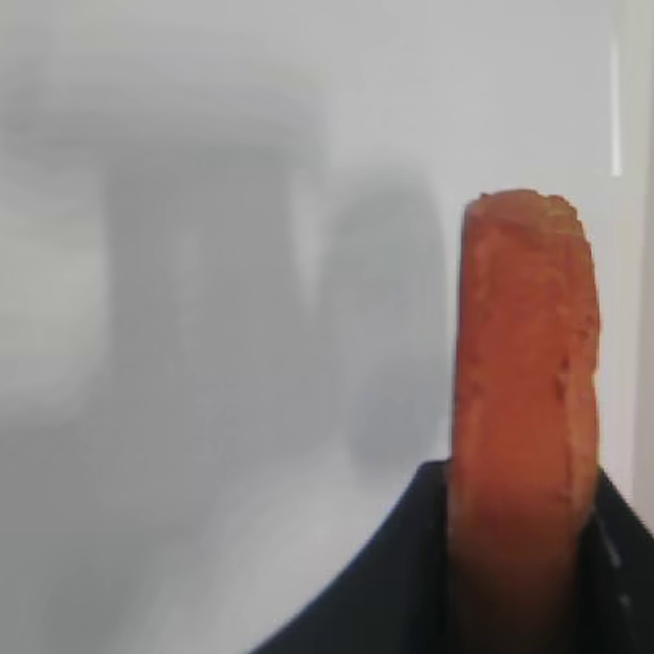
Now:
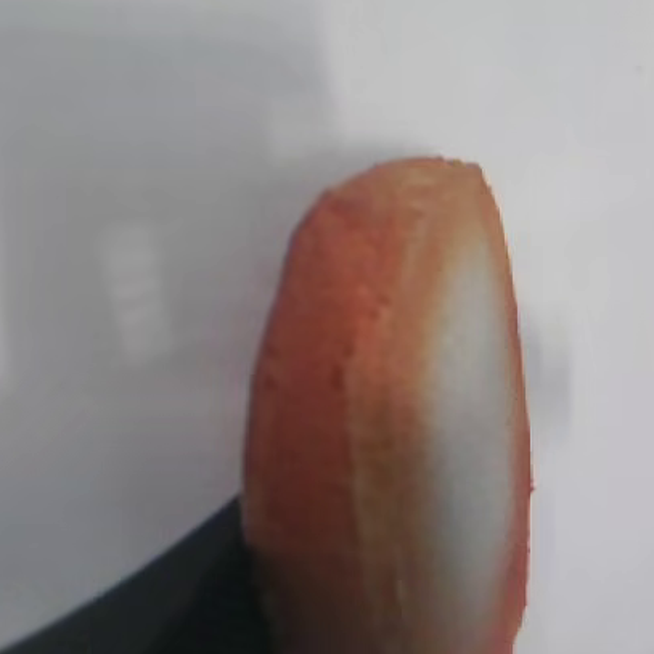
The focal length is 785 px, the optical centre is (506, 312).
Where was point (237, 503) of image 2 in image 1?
on the gripper
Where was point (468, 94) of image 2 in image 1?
[461, 110]
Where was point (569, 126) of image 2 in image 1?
[532, 140]
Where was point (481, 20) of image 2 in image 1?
[473, 62]
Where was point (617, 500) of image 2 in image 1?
hidden
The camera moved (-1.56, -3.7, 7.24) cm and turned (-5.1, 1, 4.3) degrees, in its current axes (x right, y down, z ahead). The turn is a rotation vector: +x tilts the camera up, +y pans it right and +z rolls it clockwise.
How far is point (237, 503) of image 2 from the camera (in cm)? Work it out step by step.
Match in image 1: it moves with the camera, so can't triangulate
Depth ≈ 10.1 cm
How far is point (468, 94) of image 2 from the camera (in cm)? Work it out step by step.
Match in image 1: (461, 110)
Lens distortion: small
With the camera's turn undone = (461, 110) rotated by (5.1, -1, -4.3) degrees = (428, 38)
Disparity in y = 38 − 94 = -56 px
Pixels from centre = 38 − 312 = -274 px
Depth = (focal length × move down − pixels from centre × move ahead) / disparity = (785 × (-3.7) − (-274) × 7.24) / (-56) = (-2904.5 − (-1983.76)) / (-56) = -920.74 / (-56) = 16.4 cm
